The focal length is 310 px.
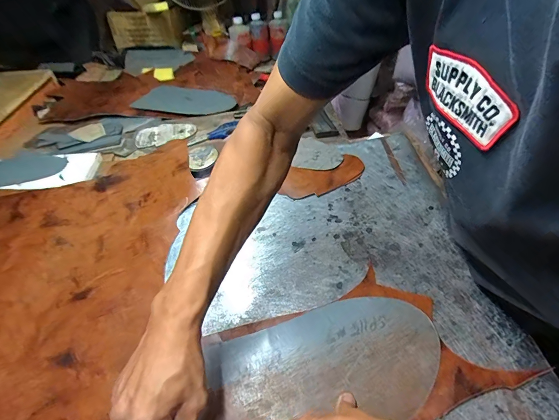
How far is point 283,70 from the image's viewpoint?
0.962 feet

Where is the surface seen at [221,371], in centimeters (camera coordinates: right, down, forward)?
(-6.7, 18.7, 35.7)

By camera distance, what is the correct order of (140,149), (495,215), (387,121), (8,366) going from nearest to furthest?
(495,215), (8,366), (140,149), (387,121)

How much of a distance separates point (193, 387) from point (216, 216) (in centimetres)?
15.6

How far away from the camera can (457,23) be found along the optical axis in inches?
7.98

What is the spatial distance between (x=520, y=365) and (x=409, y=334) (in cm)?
11.2

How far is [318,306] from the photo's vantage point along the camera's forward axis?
1.321 ft

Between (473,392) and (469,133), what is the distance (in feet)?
0.879

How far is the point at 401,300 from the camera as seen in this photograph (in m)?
0.395

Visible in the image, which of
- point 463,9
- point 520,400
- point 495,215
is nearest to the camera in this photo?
point 463,9

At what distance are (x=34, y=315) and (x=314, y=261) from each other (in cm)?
39.8

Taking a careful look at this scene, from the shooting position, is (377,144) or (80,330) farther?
(377,144)

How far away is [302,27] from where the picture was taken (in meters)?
0.264

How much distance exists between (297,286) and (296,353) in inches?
3.53

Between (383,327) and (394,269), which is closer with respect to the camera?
(383,327)

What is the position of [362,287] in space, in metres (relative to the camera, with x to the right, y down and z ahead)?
(0.112, 0.104, 0.414)

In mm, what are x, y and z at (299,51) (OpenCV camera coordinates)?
(18, -141, 274)

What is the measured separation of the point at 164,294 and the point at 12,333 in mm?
283

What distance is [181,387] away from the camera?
25.9 cm

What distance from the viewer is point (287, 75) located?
0.953ft

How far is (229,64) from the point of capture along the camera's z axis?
1053 mm

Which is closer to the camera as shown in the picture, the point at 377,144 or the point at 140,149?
the point at 377,144

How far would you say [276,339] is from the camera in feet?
1.234
